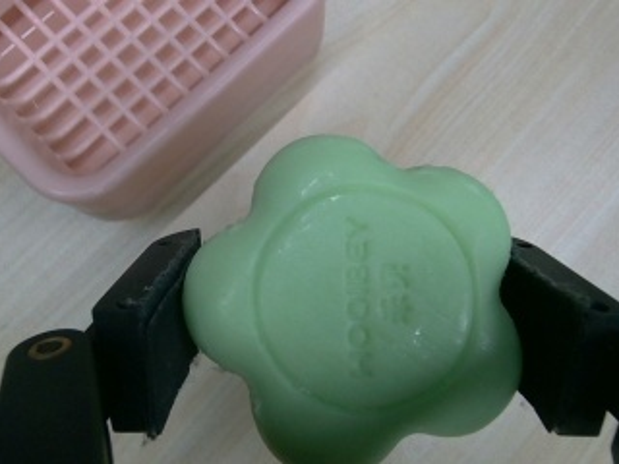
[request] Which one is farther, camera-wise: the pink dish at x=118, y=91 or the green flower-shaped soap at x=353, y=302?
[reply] pink dish
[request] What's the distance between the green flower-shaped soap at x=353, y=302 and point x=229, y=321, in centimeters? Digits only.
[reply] 2.1
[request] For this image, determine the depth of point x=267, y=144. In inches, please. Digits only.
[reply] 6.4
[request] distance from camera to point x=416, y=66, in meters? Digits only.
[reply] 0.171
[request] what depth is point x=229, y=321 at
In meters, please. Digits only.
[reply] 0.071
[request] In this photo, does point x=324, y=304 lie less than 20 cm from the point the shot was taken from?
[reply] Yes
